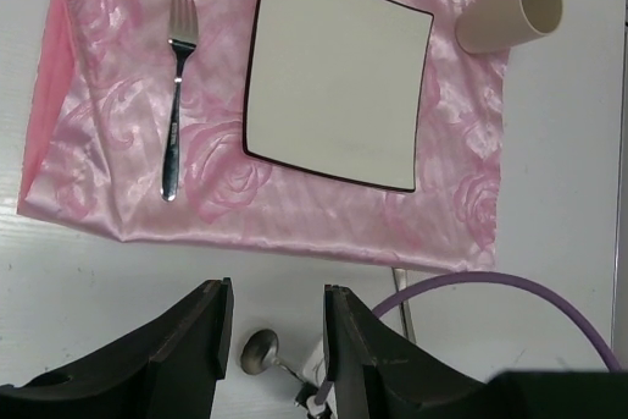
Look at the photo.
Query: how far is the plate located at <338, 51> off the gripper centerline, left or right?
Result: 0.05 m right.
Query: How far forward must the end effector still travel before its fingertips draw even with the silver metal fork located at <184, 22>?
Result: 0.35 m.
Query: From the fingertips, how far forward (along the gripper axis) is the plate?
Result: 0.40 m.
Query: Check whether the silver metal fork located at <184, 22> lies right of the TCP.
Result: No.
